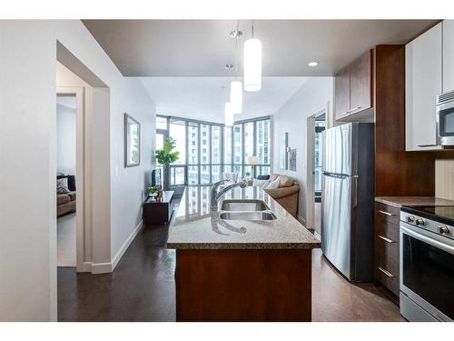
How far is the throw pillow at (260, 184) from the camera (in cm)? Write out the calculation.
Opposite edges: (253, 181), (268, 182)
Real span ≈ 38.2 cm
Apparent span = sqrt((268 - 253)^2 + (182 - 181)^2) = 15 px
Focal length ≈ 290 px
Depth = focal length * real span / apparent span = 290 * 38.2 / 15 = 738.5 cm
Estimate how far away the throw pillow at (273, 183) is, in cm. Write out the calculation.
Opposite edges: (265, 188), (280, 181)
Real span ≈ 31.6 cm
Apparent span = sqrt((280 - 265)^2 + (188 - 181)^2) = 17 px
Depth = focal length * real span / apparent span = 290 * 31.6 / 17 = 539.1 cm
